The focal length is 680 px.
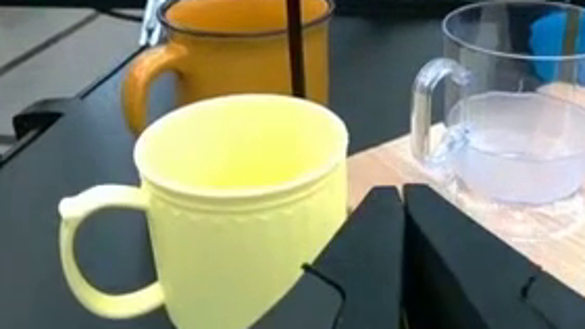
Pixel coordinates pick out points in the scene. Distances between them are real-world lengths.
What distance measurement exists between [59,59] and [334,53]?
2335 millimetres

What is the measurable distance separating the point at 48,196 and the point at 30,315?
3.97 inches

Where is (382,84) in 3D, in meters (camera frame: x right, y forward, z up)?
(0.071, 0.526, 0.063)

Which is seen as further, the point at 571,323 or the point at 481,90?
the point at 481,90

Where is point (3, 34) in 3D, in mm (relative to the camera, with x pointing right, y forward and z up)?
(-1254, 2988, 570)

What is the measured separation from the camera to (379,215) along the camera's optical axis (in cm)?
9.3

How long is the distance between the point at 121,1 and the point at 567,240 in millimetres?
593

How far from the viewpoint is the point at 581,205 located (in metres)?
0.287

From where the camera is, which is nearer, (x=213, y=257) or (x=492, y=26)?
(x=213, y=257)

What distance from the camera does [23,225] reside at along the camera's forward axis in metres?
0.391

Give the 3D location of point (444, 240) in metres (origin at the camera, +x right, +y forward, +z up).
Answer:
(0.019, 0.083, -0.009)

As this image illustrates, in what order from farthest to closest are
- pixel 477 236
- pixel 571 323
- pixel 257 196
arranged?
pixel 257 196 > pixel 477 236 > pixel 571 323

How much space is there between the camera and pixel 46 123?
0.504m

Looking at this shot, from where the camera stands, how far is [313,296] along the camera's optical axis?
0.230ft

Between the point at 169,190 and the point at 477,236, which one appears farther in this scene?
the point at 169,190

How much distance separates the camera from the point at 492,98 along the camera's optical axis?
0.811 feet

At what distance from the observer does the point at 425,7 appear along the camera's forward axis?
25.96 inches

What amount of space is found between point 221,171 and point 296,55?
0.062 metres

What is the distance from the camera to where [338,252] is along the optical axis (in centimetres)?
8.0

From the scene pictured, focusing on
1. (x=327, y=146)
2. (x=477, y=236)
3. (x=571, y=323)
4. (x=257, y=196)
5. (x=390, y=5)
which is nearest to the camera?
(x=571, y=323)

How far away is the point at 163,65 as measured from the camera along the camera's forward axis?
382 mm

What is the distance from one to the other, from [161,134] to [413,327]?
0.684ft

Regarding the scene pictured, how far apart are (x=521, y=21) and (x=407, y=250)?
0.230 metres
